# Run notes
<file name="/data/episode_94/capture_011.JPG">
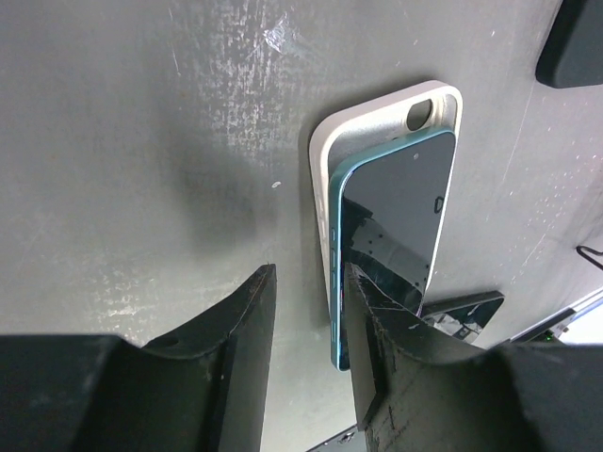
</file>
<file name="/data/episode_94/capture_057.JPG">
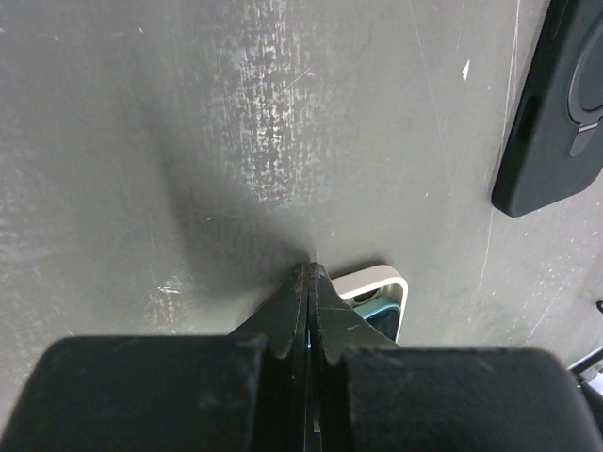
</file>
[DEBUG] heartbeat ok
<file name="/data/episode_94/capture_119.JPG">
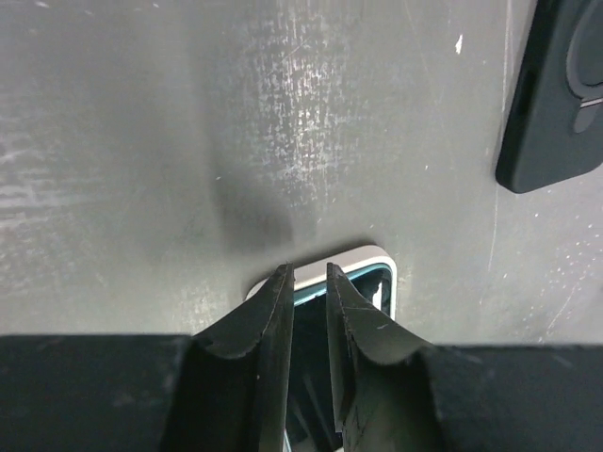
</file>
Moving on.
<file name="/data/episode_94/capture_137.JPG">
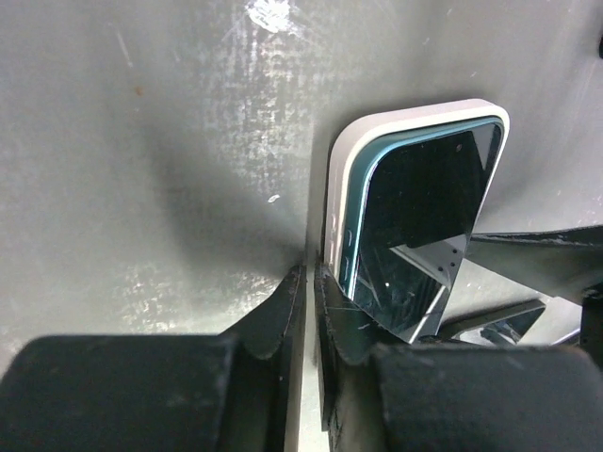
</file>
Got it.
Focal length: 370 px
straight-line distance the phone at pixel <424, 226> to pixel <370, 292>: 3.4 cm
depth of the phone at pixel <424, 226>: 14.3 cm
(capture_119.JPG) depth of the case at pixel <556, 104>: 16.7 cm
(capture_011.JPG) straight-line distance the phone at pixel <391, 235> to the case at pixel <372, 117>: 6.1 cm
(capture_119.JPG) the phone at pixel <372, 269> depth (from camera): 17.3 cm
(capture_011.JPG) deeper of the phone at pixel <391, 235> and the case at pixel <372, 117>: The phone
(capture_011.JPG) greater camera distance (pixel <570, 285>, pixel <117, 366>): Pixel <570, 285>
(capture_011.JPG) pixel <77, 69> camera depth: 9.7 cm
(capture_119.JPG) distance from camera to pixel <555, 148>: 18.4 cm
